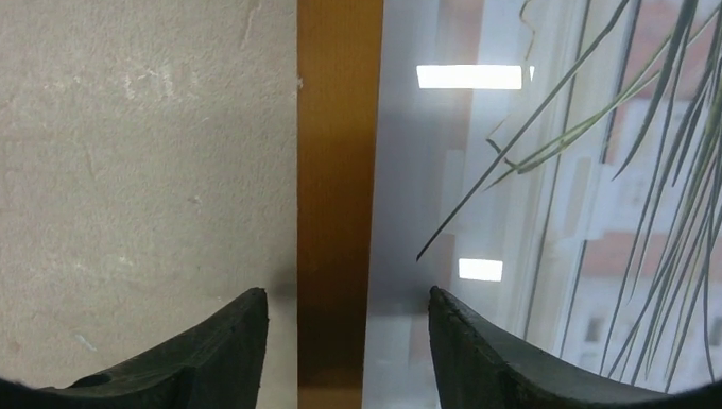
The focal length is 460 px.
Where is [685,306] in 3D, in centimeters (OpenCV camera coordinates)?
(10.9, 3.4, 15.4)

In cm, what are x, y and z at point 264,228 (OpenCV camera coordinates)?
(-3.1, 0.8, 14.9)

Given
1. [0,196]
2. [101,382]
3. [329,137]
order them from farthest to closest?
1. [0,196]
2. [329,137]
3. [101,382]

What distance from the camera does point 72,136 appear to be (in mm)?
140

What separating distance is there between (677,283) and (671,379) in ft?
0.129

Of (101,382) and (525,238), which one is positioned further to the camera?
(525,238)

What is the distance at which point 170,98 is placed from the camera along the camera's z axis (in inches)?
5.39

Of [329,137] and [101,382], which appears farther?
[329,137]

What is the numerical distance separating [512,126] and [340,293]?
71 mm

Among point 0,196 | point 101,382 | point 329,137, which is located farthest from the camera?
point 0,196

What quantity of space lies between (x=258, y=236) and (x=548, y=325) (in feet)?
0.336

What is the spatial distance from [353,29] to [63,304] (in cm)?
13.6

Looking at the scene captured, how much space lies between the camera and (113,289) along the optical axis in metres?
0.157

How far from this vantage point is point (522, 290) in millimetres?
152

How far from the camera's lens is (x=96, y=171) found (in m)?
0.144

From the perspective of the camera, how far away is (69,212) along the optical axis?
148mm

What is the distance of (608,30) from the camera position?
12.8 cm

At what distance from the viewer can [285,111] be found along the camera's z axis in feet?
0.452

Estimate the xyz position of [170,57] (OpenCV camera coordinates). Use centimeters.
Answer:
(-5.5, -4.2, 13.3)

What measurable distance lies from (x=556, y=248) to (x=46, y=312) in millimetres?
177

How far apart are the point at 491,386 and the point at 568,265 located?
82mm

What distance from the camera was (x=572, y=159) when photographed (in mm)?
139

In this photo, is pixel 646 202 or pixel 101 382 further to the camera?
pixel 646 202
